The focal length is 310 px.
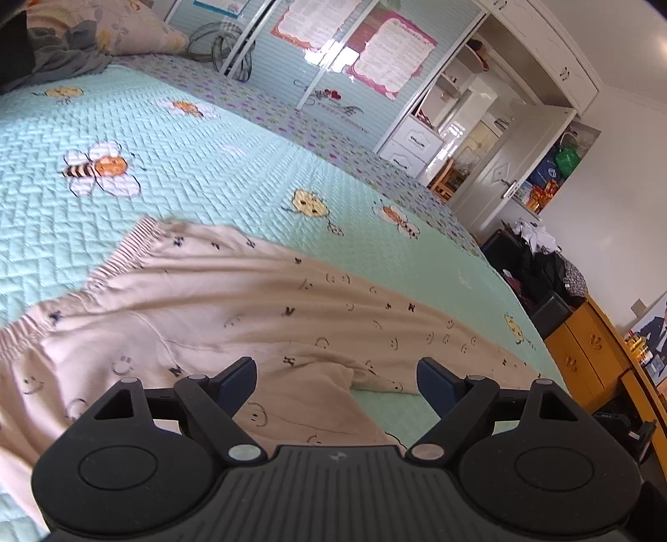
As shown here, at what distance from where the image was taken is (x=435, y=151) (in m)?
2.285

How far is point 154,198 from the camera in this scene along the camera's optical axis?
30.2cm

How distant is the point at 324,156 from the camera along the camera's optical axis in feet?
2.881

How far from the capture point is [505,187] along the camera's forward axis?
2403 millimetres

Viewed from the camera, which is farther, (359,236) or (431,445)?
(359,236)

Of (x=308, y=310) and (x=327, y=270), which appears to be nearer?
(x=308, y=310)

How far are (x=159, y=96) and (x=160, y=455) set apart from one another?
0.806 meters

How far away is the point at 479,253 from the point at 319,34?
200.4 cm

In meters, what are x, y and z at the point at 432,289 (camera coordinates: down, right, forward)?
(0.000, 0.175, 0.559)

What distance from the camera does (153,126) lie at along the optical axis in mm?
423

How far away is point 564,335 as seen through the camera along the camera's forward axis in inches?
47.91

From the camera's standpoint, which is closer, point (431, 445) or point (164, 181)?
point (431, 445)

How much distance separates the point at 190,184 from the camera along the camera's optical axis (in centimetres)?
36.3

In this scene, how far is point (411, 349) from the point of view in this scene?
364 mm

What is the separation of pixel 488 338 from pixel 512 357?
7.2 centimetres

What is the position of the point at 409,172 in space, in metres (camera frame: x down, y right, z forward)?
(-0.957, 0.592, 2.385)

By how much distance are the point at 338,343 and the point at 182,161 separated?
34.9 cm
